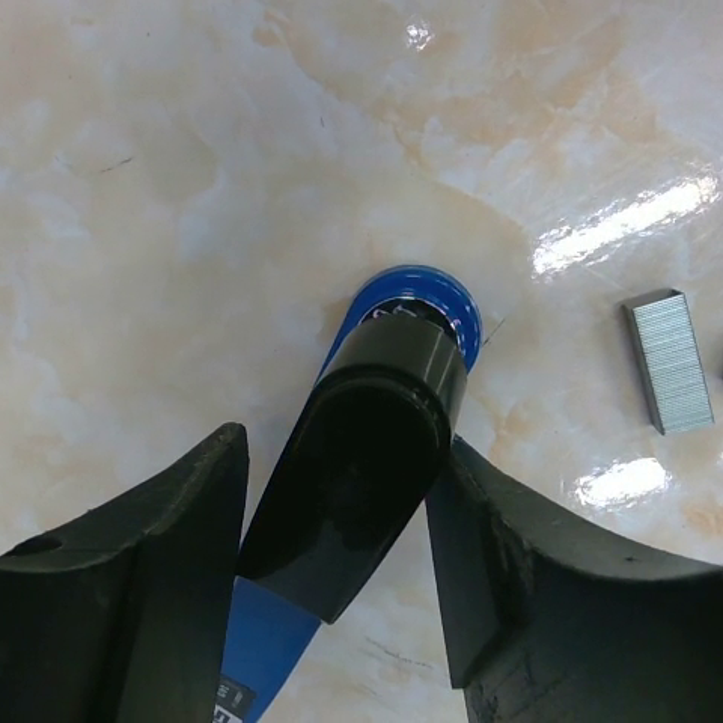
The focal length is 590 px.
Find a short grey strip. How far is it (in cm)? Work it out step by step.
Location: (665, 345)
Opposite edges: (652, 292), (686, 430)
Apparent size = sqrt((686 - 652)^2 + (430 - 292)^2) = 142 px
Real size ≈ 3.7 cm
Distance from the camera = focal length * real size / apparent size = 590 * 3.7 / 142 = 15.4 cm
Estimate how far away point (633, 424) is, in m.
0.159
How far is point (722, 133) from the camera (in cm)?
13.7
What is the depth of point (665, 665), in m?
0.044
